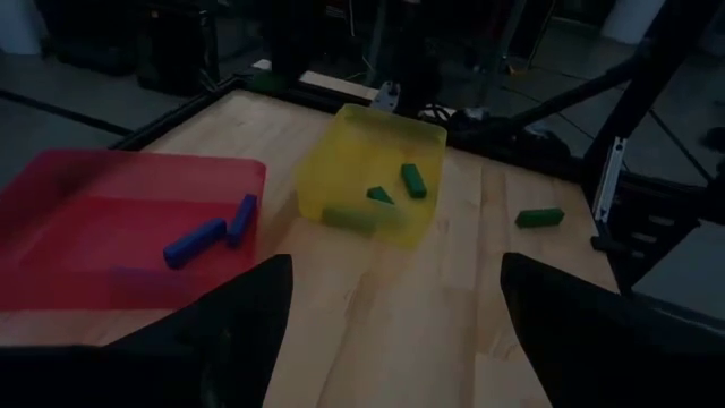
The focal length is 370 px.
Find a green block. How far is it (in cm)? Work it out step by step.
Pixel: (545, 217)
Endpoints: (515, 220), (563, 216)
Span in pixels = sqrt((563 - 515)^2 + (220 - 216)^2) = 48 px
Actual span ≈ 7.7 cm
Depth = focal length * actual span / span in pixels = 370 * 7.7 / 48 = 59.4 cm
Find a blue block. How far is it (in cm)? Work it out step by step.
Pixel: (199, 239)
Endpoints: (165, 262), (225, 225)
Span in pixels = sqrt((225 - 165)^2 + (262 - 225)^2) = 70 px
Actual span ≈ 7.5 cm
Depth = focal length * actual span / span in pixels = 370 * 7.5 / 70 = 39.6 cm
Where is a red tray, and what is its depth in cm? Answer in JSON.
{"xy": [99, 205], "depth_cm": 45.6}
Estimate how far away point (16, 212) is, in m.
0.382
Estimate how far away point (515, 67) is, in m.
3.650
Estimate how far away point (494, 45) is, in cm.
295.4
